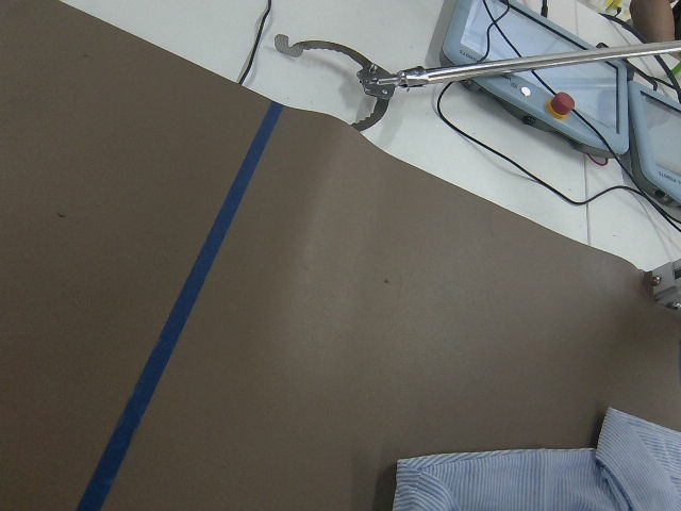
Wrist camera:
What's the camera's distance to the spot at [98, 423]?
A. 53.0 cm
B. 241.6 cm
C. 113.1 cm
D. 24.8 cm
D
Depth to the spot at [53, 353], please.
A. 14.1 cm
B. 7.8 cm
C. 46.1 cm
D. 25.5 cm
D
What's nearer the camera in this picture, the spot at [534, 286] or the spot at [364, 462]?
A. the spot at [364, 462]
B. the spot at [534, 286]
A
Does the spot at [201, 334] fall at a range of less than 20 cm from the camera?
A. Yes
B. No
B
